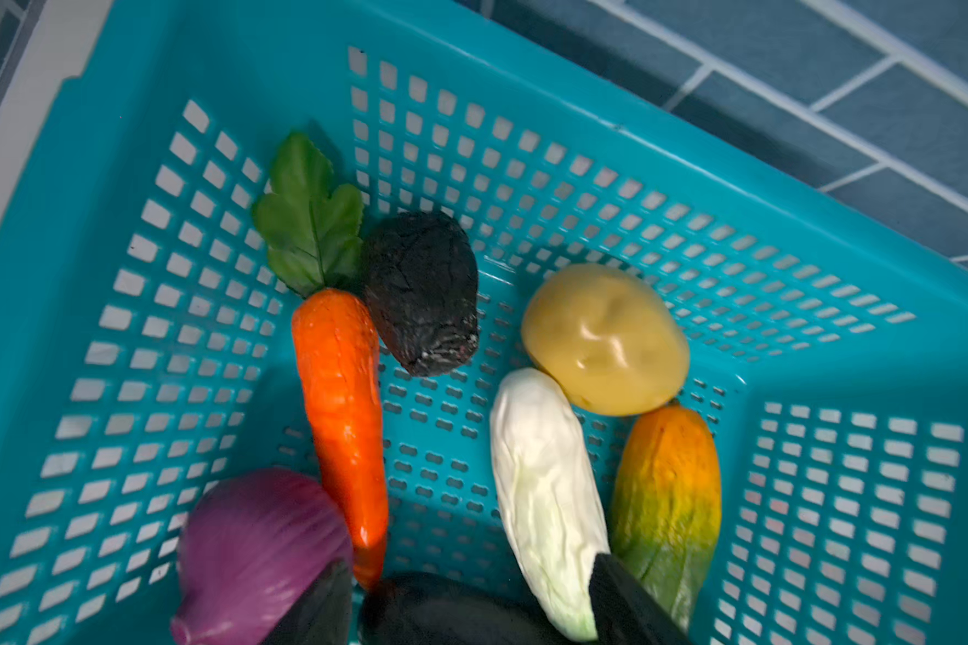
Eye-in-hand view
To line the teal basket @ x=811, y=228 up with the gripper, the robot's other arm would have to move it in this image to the left.
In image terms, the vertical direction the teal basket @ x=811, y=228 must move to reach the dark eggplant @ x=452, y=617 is down.
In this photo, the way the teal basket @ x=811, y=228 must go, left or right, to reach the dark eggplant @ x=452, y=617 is left.
